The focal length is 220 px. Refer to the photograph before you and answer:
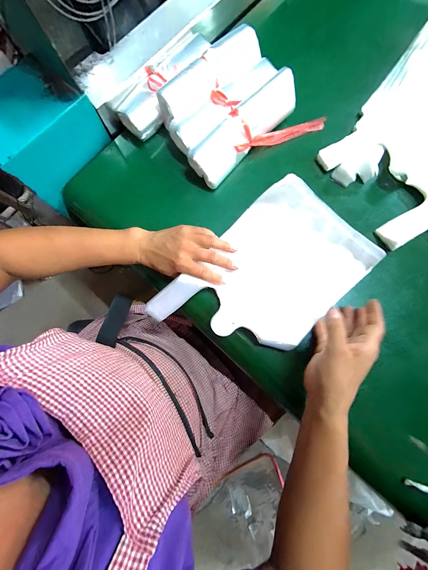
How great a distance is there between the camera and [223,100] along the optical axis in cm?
36.1

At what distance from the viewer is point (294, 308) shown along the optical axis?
0.34 meters

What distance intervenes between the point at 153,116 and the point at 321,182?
314 mm

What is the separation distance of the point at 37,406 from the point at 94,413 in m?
0.05

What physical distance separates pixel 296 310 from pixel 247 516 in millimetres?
989

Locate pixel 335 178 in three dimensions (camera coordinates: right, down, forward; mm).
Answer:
(212, -185, 376)

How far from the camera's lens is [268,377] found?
0.36 meters

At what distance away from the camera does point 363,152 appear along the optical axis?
1.197 feet

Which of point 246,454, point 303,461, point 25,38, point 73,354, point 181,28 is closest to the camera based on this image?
point 73,354

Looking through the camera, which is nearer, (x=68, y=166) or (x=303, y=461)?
(x=303, y=461)

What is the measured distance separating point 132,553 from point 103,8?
1.885 ft

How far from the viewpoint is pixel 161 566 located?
15.9 cm

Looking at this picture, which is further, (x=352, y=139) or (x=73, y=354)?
(x=352, y=139)

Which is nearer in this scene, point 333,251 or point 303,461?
point 303,461

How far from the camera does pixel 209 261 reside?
0.32m

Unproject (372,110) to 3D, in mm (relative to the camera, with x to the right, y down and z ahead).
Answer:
(275, -303, 375)

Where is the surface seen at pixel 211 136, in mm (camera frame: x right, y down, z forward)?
(-4, -236, 343)

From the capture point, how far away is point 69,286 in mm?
1051

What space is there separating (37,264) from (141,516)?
30.2cm

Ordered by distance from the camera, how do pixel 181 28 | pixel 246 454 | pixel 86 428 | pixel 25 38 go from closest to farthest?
pixel 86 428 < pixel 25 38 < pixel 181 28 < pixel 246 454

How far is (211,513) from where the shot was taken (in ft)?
2.96

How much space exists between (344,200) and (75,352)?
1.488ft

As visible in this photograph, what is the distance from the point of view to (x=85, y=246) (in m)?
0.31
